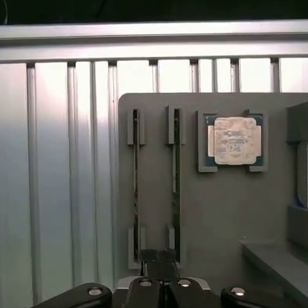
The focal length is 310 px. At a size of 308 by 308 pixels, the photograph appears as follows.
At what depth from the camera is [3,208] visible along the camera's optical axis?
11.40 inches

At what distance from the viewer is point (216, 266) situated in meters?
0.295

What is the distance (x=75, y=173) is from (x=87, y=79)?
93mm

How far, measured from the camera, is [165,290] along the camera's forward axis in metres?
0.110

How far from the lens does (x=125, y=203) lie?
0.955 ft

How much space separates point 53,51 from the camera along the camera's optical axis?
0.295m

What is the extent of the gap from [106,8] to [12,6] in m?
0.357

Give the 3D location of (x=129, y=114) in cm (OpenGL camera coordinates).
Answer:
(-2.2, 3.5, -26.9)

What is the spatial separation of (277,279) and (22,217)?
0.748ft

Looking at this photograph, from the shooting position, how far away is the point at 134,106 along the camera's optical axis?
0.956 ft

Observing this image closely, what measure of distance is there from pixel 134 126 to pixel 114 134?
0.105ft

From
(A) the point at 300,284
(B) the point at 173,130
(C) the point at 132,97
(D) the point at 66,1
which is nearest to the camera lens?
(A) the point at 300,284

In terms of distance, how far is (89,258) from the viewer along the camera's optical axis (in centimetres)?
29.5

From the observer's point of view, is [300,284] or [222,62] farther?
[222,62]

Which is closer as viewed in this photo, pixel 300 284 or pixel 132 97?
pixel 300 284

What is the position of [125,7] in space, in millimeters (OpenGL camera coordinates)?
(-105, 540, -1125)

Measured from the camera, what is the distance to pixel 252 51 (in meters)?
0.307
